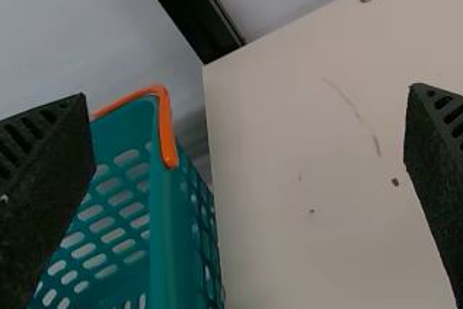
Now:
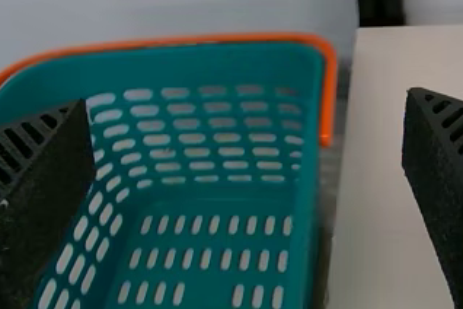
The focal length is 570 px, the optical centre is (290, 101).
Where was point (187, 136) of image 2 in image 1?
[96, 224]
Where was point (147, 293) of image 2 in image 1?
out of view
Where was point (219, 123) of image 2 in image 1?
[117, 199]
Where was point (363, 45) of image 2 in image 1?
[210, 80]
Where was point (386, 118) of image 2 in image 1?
[242, 129]
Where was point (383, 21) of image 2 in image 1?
[222, 50]
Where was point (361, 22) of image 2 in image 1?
[204, 60]
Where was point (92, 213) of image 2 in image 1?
out of view
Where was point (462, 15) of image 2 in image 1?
[293, 20]
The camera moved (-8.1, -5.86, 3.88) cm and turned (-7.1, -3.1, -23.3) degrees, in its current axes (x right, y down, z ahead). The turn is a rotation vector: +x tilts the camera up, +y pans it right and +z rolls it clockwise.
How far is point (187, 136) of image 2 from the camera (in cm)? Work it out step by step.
Same point in image 1: (96, 224)
Lens distortion: small
Corrected for the turn = (96, 224) rotated by (7.1, 3.1, 23.3) degrees = (113, 74)
Disparity in x = 113 − 187 = -74 px
Pixels from centre = 113 − 290 = -177 px
Depth = (focal length × move right − pixels from centre × move ahead) ÷ disparity = (570 × (-8.1) − (-177) × 3.88) ÷ (-74) = (-4617 − (-686.76)) ÷ (-74) = -3930.24 ÷ (-74) = 53.1 cm
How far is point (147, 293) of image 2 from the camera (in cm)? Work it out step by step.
Same point in image 1: out of view, so can't triangulate
Estimated depth ≈ 51.9 cm
